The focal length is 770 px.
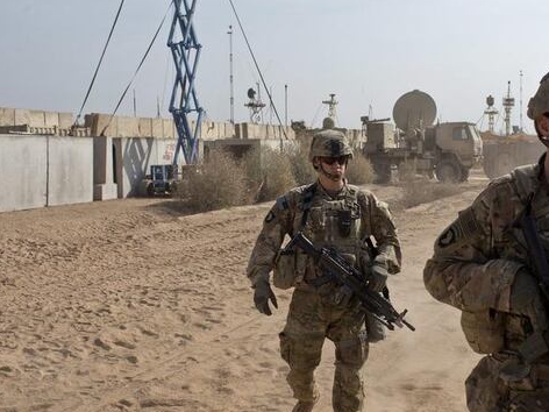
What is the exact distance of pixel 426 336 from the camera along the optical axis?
270 inches

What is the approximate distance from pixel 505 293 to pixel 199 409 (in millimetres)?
3221

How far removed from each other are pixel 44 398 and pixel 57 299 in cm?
321

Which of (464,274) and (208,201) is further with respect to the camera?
(208,201)

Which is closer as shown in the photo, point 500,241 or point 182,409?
point 500,241

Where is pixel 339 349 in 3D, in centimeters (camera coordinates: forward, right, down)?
(434, 37, 81)

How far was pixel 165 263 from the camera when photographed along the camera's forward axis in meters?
10.9

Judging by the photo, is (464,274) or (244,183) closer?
(464,274)

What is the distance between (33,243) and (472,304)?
11.0 metres

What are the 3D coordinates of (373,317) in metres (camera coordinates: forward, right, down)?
(4.32, 0.56, 0.63)

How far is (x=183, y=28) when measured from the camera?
23.2 meters

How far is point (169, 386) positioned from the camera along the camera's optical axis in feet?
18.3

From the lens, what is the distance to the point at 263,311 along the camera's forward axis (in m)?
4.13

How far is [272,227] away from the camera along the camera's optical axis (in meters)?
4.41

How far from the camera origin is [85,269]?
34.3 ft

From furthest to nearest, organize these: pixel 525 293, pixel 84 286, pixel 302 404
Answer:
pixel 84 286 > pixel 302 404 > pixel 525 293

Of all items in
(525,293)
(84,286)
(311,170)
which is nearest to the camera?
(525,293)

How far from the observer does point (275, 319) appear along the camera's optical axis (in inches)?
299

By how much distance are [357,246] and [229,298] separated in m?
4.39

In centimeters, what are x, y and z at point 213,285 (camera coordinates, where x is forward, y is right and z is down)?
(925, -72, 95)

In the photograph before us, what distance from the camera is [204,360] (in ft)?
20.5

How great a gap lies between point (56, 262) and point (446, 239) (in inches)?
363

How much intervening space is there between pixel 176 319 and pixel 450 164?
65.9 feet
